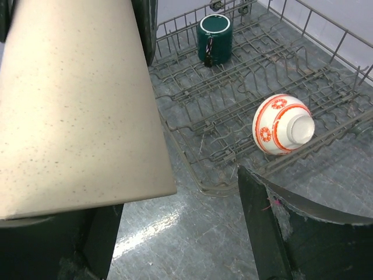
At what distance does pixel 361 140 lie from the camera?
439mm

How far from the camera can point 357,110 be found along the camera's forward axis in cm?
47.4

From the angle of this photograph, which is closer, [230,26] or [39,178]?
[39,178]

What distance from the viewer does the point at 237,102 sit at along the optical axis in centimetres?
52.0

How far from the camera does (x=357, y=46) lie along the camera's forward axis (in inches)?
20.23

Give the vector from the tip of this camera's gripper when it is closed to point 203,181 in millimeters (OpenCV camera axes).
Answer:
(37, 59, 292)

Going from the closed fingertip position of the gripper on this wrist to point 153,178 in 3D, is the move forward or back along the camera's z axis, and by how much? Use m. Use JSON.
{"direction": "back", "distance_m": 0.059}

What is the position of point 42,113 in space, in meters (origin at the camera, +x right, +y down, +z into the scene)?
(-0.048, -0.009, 0.076)

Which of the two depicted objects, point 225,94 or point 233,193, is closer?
point 233,193

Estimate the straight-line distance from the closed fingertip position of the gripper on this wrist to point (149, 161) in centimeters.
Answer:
6.1

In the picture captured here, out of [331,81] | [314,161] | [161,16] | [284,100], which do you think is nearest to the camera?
[284,100]

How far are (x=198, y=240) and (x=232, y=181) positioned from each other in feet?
0.401

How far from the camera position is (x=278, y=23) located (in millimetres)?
642

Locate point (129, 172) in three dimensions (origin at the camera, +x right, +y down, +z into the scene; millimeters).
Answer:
(-21, 12, 84)

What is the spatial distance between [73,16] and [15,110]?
44 mm

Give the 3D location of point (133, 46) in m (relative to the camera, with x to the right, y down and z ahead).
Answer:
(-0.024, -0.043, 0.104)

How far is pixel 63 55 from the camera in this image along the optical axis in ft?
0.274

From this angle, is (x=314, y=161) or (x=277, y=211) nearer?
(x=277, y=211)

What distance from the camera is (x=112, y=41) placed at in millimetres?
96

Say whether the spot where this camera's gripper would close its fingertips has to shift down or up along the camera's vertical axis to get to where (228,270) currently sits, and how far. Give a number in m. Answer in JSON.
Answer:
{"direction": "down", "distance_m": 0.186}

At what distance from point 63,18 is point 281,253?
0.124m

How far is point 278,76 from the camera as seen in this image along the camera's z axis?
546 mm

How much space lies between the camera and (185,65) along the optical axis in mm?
608

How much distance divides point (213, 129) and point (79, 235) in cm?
42.8

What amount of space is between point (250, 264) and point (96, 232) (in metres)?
0.338

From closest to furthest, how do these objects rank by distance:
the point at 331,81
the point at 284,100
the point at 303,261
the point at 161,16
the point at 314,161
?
the point at 303,261 < the point at 284,100 < the point at 314,161 < the point at 331,81 < the point at 161,16

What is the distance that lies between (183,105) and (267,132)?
0.728 ft
